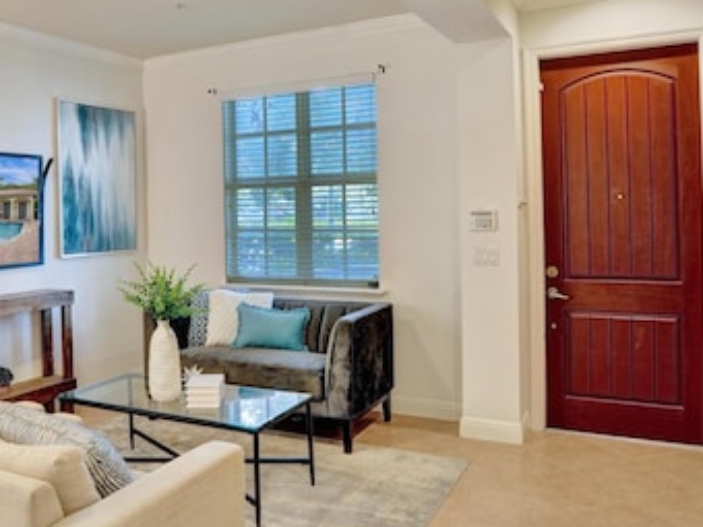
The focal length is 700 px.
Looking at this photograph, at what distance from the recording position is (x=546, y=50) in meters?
4.33

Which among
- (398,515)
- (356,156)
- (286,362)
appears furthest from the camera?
(356,156)

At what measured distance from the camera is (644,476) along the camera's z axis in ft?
12.7

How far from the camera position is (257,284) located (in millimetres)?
5259

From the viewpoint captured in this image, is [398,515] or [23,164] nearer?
[398,515]

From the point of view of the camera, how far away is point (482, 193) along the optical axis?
426 cm

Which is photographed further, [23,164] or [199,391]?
[23,164]

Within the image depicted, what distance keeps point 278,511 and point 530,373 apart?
1980 millimetres

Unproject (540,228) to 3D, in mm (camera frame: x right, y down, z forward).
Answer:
(1107, -226, 4468)

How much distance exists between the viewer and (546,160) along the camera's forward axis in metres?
4.48

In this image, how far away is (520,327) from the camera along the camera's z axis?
4283mm

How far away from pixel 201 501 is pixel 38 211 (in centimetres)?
309

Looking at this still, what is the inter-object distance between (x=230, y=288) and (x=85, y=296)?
1.07 metres

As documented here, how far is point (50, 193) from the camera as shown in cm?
461

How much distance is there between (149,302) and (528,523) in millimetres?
1999

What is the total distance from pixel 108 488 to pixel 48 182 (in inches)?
126

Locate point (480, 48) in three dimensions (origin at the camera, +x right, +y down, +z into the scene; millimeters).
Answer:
(731, -1255, 4168)

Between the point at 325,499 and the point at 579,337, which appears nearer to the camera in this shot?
the point at 325,499

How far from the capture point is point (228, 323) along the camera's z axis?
465cm

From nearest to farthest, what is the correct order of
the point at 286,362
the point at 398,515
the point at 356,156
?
the point at 398,515
the point at 286,362
the point at 356,156

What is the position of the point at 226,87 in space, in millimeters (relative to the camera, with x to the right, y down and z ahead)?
(-957, -1345, 5207)

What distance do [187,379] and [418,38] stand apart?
2.70 m

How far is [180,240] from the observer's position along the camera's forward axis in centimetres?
549
